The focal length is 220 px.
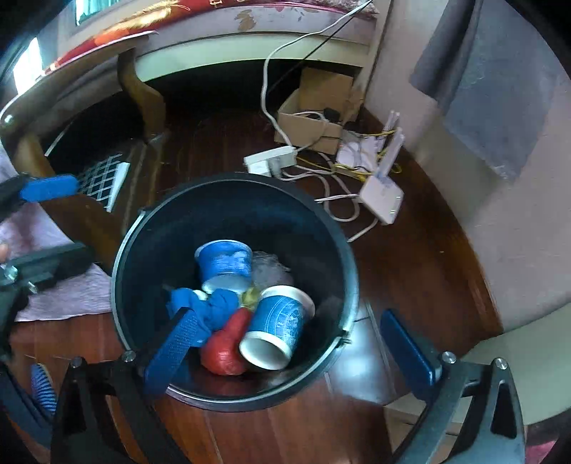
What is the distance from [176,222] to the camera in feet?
0.81

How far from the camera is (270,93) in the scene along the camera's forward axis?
75.3cm

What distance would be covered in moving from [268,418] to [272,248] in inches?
12.18

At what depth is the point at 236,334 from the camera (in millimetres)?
251

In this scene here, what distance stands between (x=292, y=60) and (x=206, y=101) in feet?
1.28

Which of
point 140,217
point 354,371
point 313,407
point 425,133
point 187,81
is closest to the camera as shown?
point 140,217

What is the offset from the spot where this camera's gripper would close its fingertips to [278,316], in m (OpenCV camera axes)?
(-0.011, 0.039, 0.098)

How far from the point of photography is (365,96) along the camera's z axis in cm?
69.7

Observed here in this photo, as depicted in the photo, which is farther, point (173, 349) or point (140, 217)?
point (140, 217)

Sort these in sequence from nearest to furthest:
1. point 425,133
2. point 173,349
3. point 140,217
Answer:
1. point 173,349
2. point 140,217
3. point 425,133

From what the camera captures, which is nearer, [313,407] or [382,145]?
[313,407]

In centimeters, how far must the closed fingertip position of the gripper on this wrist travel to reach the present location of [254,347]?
11.6

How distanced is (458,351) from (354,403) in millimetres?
297

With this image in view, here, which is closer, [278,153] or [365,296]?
[365,296]

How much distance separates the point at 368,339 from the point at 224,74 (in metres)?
0.91

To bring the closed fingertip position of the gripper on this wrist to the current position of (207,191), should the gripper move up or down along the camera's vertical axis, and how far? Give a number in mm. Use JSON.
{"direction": "up", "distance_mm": 101}

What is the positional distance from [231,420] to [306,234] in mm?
356

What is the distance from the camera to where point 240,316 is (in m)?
0.28

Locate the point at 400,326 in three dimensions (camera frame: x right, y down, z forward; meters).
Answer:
(0.051, 0.036, 0.085)

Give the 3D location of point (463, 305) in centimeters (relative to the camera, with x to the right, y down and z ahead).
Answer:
(45.6, 15.5, 42.0)

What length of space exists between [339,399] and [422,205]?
22.22 inches

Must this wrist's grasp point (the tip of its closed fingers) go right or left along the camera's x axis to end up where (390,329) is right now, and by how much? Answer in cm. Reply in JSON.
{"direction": "right", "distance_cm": 4.8}

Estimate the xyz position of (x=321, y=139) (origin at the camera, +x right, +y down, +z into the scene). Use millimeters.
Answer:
(99, -317, 591)

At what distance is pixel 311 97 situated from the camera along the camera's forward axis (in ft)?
2.26

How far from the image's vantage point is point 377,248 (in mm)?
489

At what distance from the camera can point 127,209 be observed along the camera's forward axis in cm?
39.2

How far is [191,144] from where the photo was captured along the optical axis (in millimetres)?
638
